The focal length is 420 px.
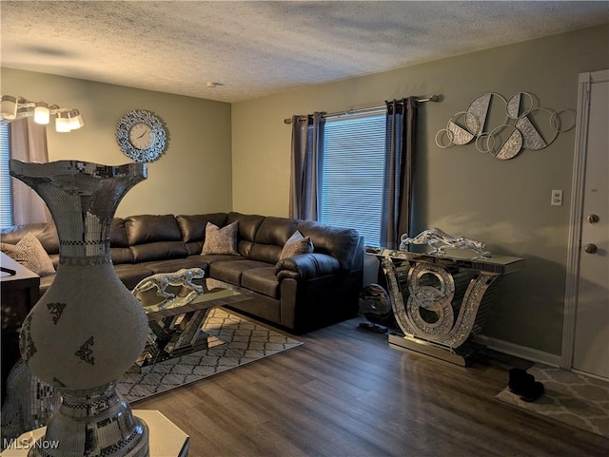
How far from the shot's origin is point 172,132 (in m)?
5.57

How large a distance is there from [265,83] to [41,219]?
2876mm

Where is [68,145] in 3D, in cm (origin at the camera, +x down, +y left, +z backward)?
(-93, 265, -471)

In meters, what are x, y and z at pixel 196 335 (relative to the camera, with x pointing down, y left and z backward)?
(0.86, 0.87, -3.37)

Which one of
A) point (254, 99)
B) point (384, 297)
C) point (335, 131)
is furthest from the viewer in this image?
point (254, 99)

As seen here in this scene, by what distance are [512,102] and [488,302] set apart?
1.60 meters

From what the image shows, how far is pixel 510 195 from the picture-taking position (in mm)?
3412

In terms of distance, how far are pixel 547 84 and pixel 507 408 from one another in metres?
2.35

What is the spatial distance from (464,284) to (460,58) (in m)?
1.97

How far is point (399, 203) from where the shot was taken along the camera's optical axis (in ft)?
13.3

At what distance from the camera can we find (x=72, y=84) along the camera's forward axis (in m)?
4.69

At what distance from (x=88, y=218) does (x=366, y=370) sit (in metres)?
2.65

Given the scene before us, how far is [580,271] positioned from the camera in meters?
3.07

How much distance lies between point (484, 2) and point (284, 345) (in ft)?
9.43

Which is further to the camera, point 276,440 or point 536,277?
point 536,277

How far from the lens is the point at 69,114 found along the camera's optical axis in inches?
147

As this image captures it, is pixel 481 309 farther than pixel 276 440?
Yes

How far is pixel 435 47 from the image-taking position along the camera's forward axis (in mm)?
3479

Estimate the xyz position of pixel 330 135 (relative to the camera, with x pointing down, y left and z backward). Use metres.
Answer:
(-1.08, -0.30, -4.86)

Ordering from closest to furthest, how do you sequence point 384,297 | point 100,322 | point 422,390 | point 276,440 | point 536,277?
point 100,322, point 276,440, point 422,390, point 536,277, point 384,297

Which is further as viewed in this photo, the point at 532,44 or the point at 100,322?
the point at 532,44

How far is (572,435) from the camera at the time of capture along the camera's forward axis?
7.59 ft

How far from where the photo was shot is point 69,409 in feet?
2.75
